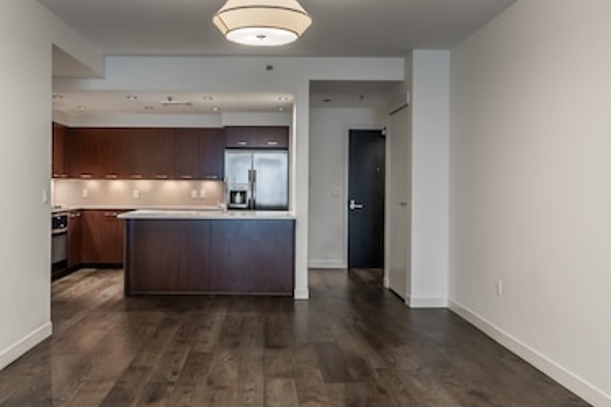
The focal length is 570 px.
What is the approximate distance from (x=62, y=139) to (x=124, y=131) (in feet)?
2.97

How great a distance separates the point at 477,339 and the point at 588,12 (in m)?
2.63

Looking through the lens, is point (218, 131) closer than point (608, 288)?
No

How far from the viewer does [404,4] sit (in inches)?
172

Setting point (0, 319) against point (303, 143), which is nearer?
point (0, 319)

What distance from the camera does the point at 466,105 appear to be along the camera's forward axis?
18.0 ft

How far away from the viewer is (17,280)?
388 cm

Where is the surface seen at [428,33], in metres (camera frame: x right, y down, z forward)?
(1.11, -1.56, 5.26)

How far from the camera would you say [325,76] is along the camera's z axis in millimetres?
6245

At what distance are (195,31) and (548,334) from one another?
3.69 m

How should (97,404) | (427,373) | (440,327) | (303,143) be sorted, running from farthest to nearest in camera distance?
(303,143) > (440,327) > (427,373) > (97,404)

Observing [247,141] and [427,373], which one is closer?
[427,373]

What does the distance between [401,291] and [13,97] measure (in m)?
4.48

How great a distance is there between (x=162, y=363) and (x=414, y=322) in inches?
96.1

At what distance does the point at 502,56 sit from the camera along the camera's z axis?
4.68 m

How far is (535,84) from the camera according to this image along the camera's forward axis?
4156 millimetres

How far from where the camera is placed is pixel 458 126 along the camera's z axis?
5722 millimetres

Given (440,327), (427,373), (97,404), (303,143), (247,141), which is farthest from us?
(247,141)

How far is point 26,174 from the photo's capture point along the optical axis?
400 centimetres

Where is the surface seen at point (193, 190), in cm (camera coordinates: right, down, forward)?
(-175, -21, 873)

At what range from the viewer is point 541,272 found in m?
4.07

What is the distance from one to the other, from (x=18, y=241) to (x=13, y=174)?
1.58 feet

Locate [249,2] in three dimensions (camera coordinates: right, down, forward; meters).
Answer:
(-0.32, -1.13, 3.12)
